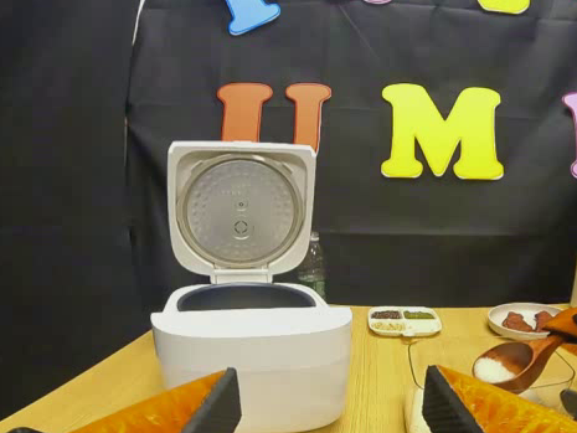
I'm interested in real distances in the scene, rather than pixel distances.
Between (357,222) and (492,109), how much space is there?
49.5 cm

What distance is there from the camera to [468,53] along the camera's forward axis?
2.951 ft

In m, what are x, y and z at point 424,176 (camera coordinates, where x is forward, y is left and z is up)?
(0.950, -0.342, 0.113)

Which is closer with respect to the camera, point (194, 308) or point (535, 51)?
point (194, 308)

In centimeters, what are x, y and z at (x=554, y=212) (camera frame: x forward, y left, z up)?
(89.0, -70.6, 0.5)

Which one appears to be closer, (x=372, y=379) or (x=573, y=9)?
(x=372, y=379)

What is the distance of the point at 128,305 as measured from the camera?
1.024 m

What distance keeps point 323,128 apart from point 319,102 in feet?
0.265

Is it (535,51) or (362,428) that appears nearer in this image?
(362,428)

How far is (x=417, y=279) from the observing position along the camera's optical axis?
968 millimetres

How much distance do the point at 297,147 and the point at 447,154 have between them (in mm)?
532

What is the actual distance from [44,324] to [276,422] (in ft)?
2.291

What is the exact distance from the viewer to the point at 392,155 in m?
0.960

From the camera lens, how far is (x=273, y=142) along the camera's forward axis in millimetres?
1008

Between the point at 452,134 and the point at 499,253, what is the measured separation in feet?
1.243

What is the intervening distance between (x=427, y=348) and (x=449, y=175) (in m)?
0.522

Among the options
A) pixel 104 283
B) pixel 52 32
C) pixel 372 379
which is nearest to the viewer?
pixel 372 379

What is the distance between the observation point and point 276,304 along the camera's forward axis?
0.597 meters

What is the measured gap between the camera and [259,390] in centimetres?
37.4

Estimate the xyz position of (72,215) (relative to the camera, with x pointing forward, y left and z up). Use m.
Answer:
(0.874, 0.536, -0.002)

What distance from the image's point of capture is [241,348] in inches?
14.39

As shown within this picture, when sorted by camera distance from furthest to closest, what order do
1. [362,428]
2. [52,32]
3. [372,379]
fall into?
[52,32] > [372,379] > [362,428]

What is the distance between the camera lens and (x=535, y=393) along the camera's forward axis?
0.415 m
